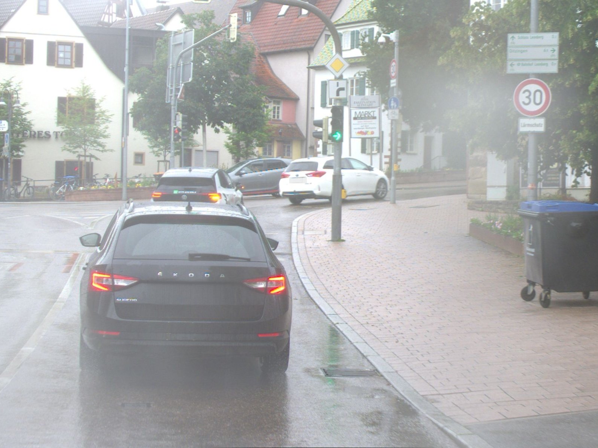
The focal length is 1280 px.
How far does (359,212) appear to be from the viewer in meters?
34.9

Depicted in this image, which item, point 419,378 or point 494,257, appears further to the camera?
point 494,257

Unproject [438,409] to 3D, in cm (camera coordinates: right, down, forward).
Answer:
(104, 138, 959)

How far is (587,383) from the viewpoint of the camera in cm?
1021

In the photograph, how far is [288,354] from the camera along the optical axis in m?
9.95

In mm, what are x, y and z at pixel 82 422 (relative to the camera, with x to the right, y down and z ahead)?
(-1532, 1393, 9083)

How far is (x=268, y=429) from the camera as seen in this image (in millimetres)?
9671

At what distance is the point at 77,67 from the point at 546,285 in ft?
173

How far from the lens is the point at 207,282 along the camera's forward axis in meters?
9.78

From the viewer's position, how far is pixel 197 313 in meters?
9.77

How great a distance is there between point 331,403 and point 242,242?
4.59ft

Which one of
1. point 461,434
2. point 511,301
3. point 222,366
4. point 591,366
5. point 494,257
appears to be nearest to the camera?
point 461,434

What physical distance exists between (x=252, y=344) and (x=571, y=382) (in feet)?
8.76

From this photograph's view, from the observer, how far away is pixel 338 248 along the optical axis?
27.0 metres

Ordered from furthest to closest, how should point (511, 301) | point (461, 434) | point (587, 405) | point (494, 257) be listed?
point (494, 257)
point (511, 301)
point (587, 405)
point (461, 434)

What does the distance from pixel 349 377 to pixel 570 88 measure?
46.8ft

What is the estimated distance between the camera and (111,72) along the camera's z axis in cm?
6707

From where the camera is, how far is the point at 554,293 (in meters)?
15.9

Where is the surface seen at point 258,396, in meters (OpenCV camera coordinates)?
(-0.32, 1.33, 9.89)

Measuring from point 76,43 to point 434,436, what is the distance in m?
60.6

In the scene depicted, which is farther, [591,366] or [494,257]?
[494,257]

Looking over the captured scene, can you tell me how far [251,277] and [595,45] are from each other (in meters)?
15.6
